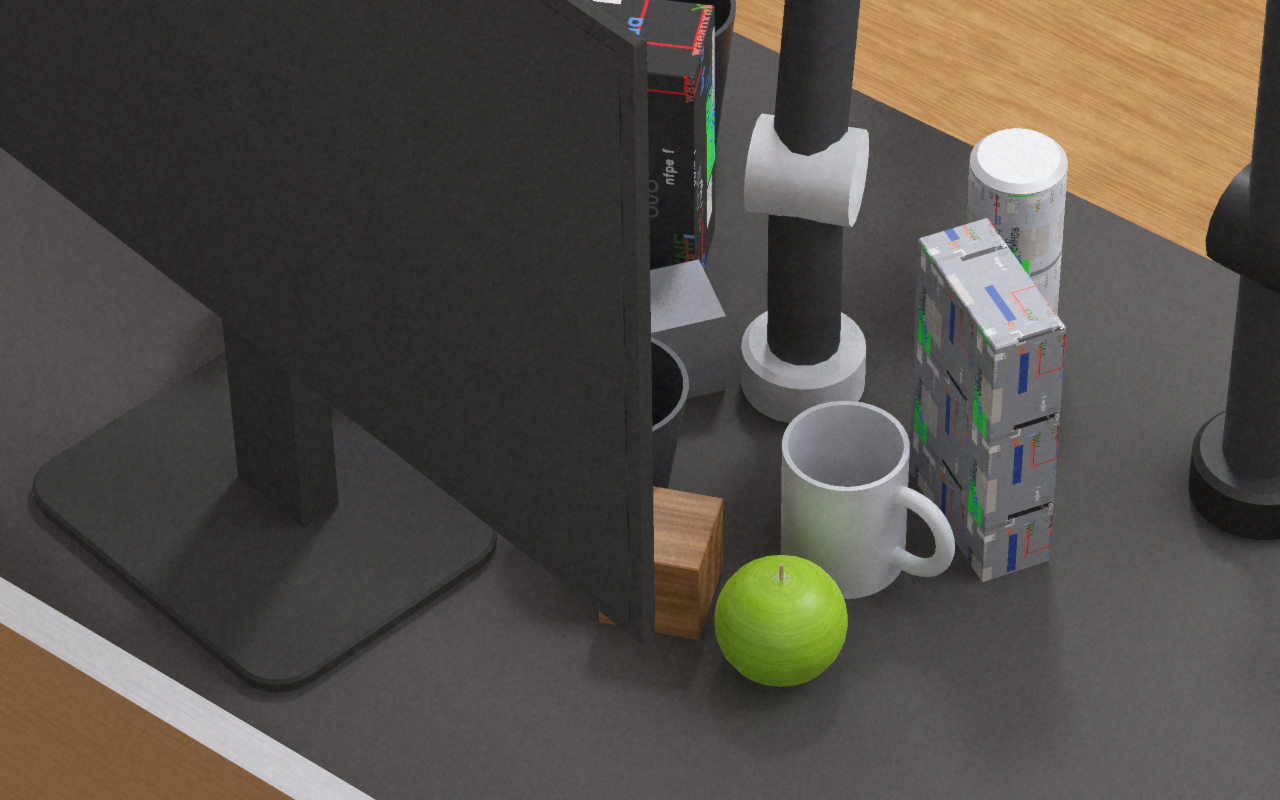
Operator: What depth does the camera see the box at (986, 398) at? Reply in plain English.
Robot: In camera coordinates, the box at (986, 398) has a depth of 2.41m.
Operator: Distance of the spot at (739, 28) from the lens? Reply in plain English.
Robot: The camera is separated from the spot at (739, 28) by 3.99m.
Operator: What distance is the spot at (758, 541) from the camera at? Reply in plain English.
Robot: The spot at (758, 541) has a depth from the camera of 2.52m.
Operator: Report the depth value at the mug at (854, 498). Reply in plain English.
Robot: In this image, the depth of the mug at (854, 498) is roughly 2.44m.
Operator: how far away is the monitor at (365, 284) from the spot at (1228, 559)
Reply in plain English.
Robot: As the crow flies, the spot at (1228, 559) to the monitor at (365, 284) is 0.51m.
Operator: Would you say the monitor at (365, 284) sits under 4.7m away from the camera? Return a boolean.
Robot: True
